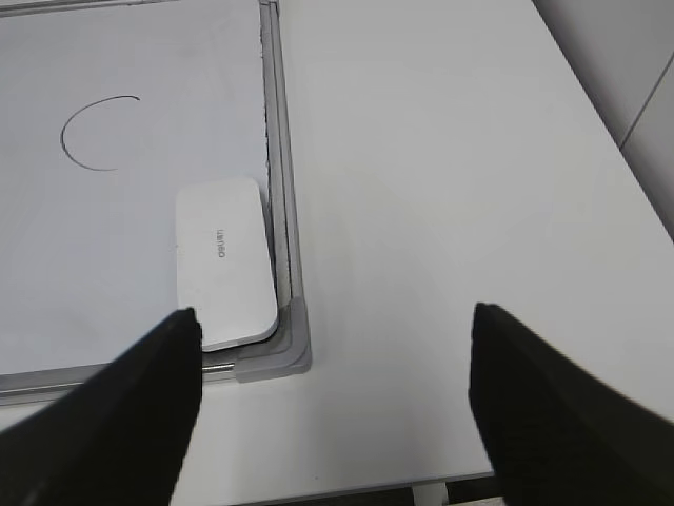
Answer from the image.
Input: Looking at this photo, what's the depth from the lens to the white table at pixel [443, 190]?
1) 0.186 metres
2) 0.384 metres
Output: 2) 0.384 metres
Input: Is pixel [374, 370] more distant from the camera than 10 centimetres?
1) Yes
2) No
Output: 1) Yes
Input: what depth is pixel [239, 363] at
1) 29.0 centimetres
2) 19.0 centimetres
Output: 1) 29.0 centimetres
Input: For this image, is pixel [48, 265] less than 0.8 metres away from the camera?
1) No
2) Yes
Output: 2) Yes
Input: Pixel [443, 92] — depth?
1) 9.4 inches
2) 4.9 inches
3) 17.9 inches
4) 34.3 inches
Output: 3) 17.9 inches
